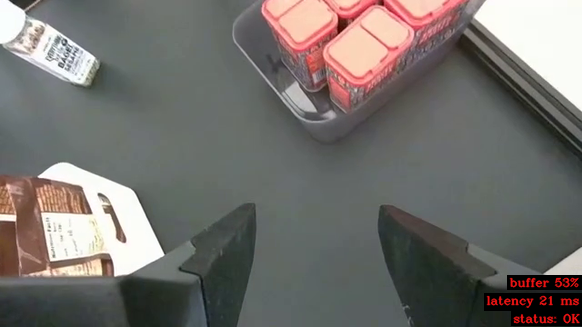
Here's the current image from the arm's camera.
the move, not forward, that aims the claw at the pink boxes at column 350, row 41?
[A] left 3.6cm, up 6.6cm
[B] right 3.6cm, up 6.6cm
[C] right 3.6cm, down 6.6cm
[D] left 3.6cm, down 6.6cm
B
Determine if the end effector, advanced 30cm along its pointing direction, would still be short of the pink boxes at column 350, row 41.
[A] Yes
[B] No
B
